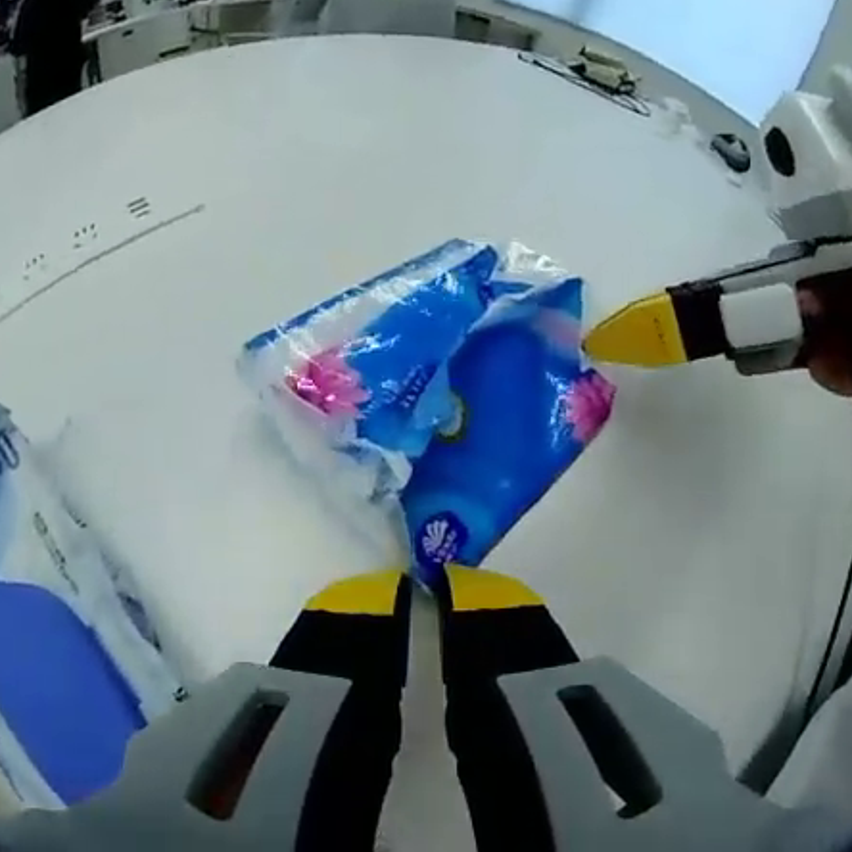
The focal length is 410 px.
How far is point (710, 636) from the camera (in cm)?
12.9
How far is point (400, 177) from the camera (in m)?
0.262
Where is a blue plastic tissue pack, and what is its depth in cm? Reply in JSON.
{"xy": [436, 394], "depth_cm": 13.9}
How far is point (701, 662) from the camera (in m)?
0.121
